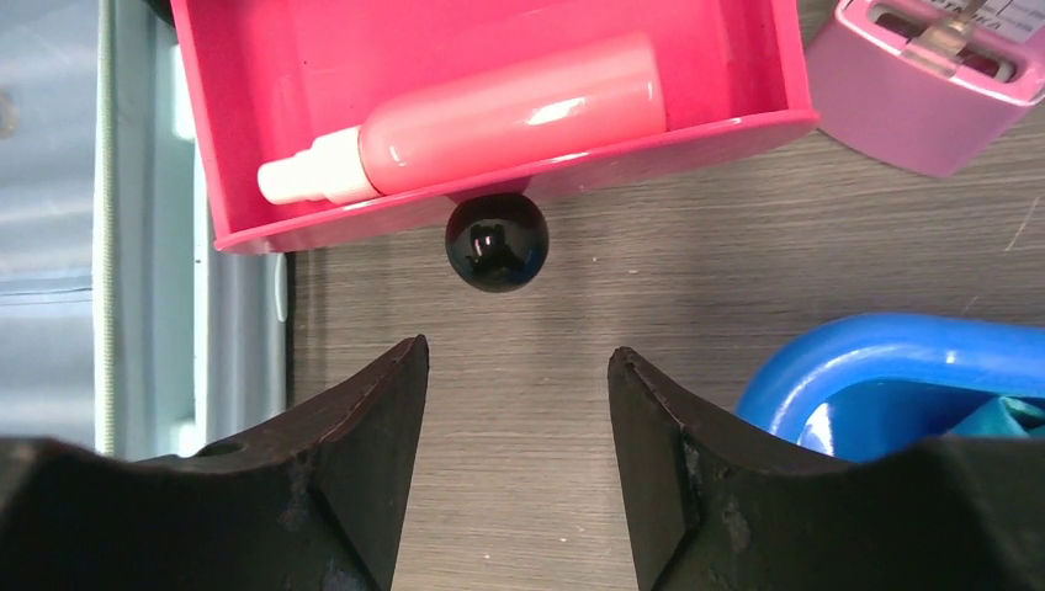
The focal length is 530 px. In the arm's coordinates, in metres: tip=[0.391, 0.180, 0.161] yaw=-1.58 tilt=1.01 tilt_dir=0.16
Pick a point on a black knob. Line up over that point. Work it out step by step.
Black knob: pixel (494, 227)
Going straight down, the gripper lands at: (588, 357)
Gap right in the image ~ -0.004 m
Gap up in the image ~ 0.036 m
Image right, in the arm's axes = (cos(yaw), sin(yaw)) = (cos(-1.58), sin(-1.58)) = (-0.009, -1.000)
Image up, in the arm's axes = (-sin(yaw), cos(yaw)) = (1.000, -0.009)
Move = gap right * image right + gap up * image up = -0.004 * (-0.009, -1.000) + 0.036 * (1.000, -0.009) = (0.036, 0.004) m
New position = tip + move = (0.391, 0.180) + (0.036, 0.004) = (0.427, 0.184) m
Distance to move = sqrt(0.036**2 + 0.004**2) = 0.036 m
Already lined up (within 0.02 m)? 0.036 >= 0.02, so no
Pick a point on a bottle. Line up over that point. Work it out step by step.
Bottle: pixel (567, 104)
Going straight down, the gripper lands at: (588, 357)
Gap right in the image ~ 0.017 m (as if seen from straight overhead; perspective puts the point's pixel left of the landing spot)
Gap up in the image ~ 0.066 m
Image right, in the arm's axes = (cos(yaw), sin(yaw)) = (cos(-1.58), sin(-1.58)) = (-0.009, -1.000)
Image up, in the arm's axes = (-sin(yaw), cos(yaw)) = (1.000, -0.009)
Move = gap right * image right + gap up * image up = 0.017 * (-0.009, -1.000) + 0.066 * (1.000, -0.009) = (0.066, -0.018) m
New position = tip + move = (0.391, 0.180) + (0.066, -0.018) = (0.457, 0.162) m
Distance to move = sqrt(0.066**2 + (-0.018)**2) = 0.068 m
Already lined up (within 0.02 m)? 0.068 >= 0.02, so no
